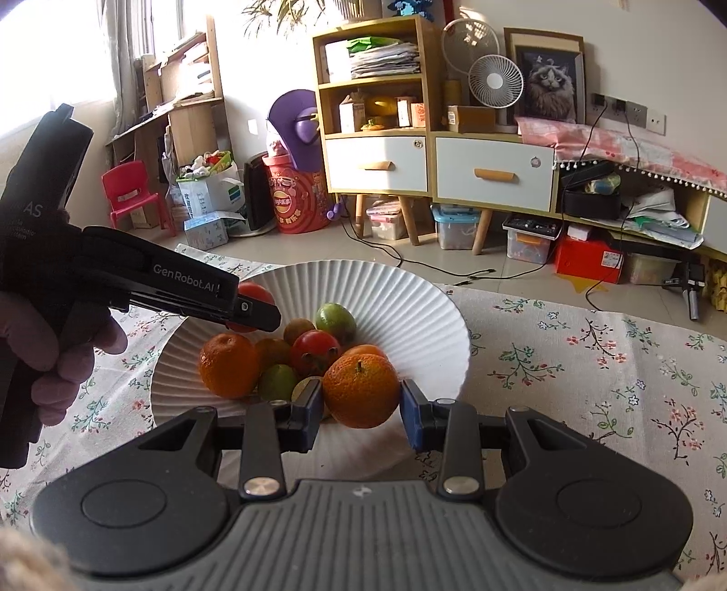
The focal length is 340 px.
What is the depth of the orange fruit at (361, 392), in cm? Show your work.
Physical size ~ 3.0 cm
Edge pixels: (361, 354), (361, 428)
Apparent size = 428 - 354 = 74 px
Depth = focal length * physical size / apparent size = 340 * 3.0 / 74 = 13.8 cm
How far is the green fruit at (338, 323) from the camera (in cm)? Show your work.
Physical size ~ 3.2 cm
Edge pixels: (318, 309), (355, 334)
Apparent size = sqrt((355 - 318)**2 + (334 - 309)**2) = 45 px
Depth = focal length * physical size / apparent size = 340 * 3.2 / 45 = 24.2 cm
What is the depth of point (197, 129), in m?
1.47
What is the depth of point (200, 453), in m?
0.07
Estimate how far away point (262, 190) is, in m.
1.33
